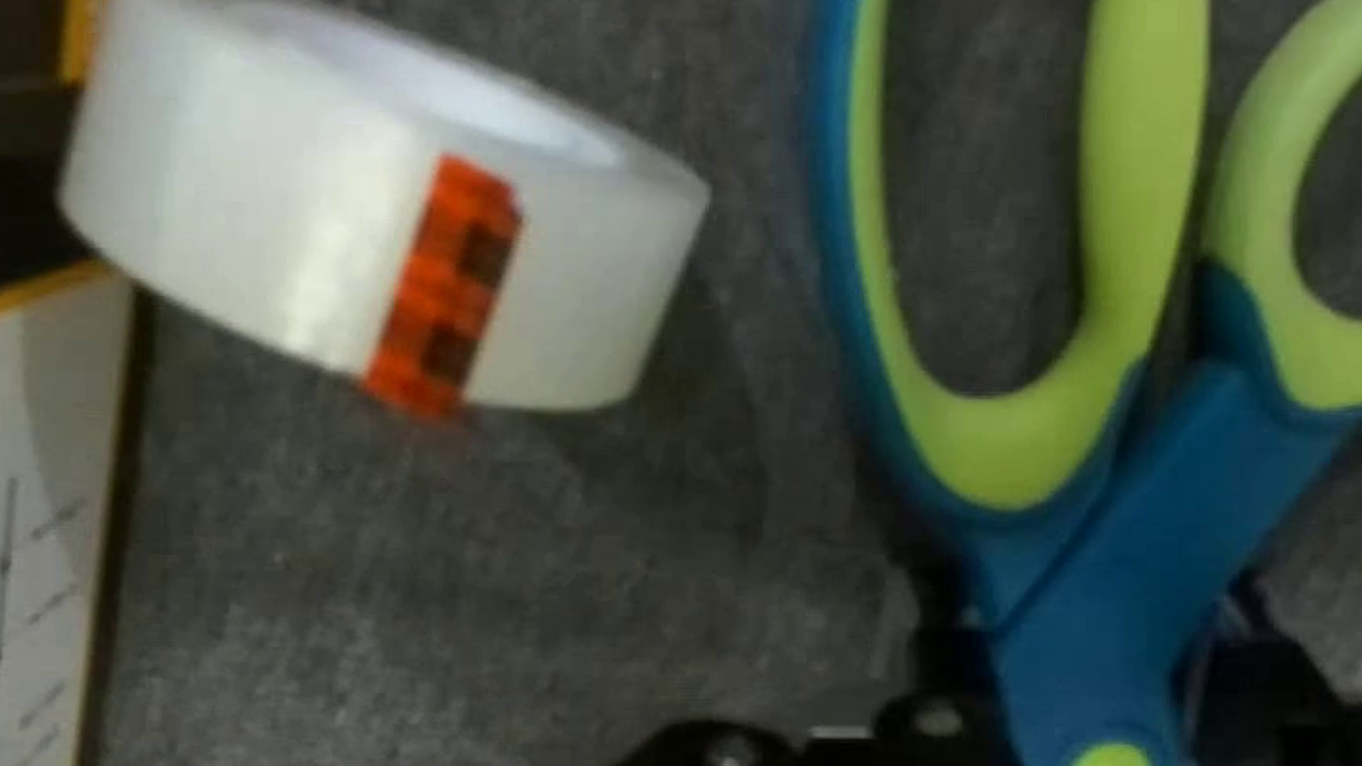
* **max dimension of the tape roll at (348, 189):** 2.0 inches
